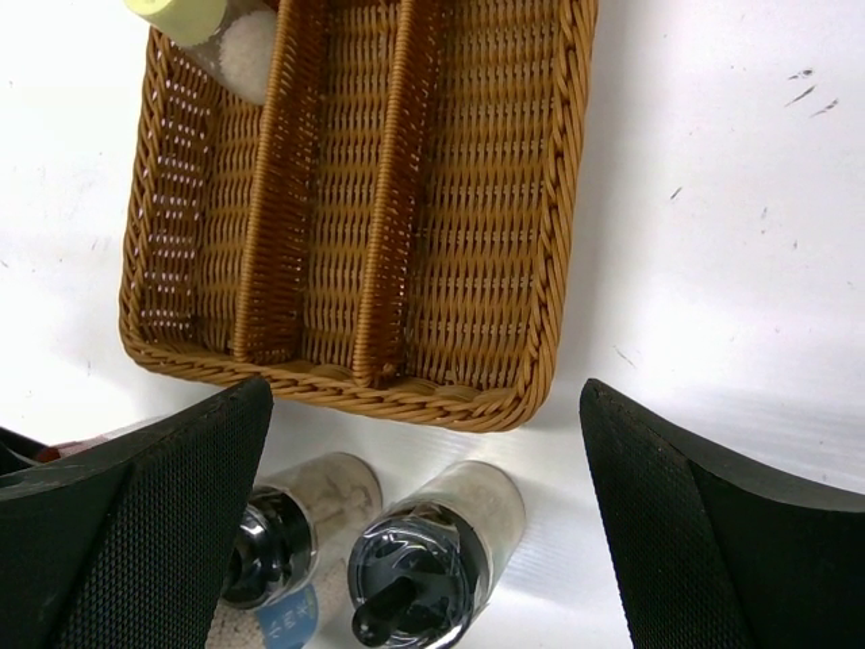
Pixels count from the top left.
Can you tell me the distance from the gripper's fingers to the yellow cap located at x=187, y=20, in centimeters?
~27.4 centimeters
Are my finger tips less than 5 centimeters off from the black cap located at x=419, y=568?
no
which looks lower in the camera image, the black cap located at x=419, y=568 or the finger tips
the black cap located at x=419, y=568
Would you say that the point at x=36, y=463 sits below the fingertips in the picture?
yes
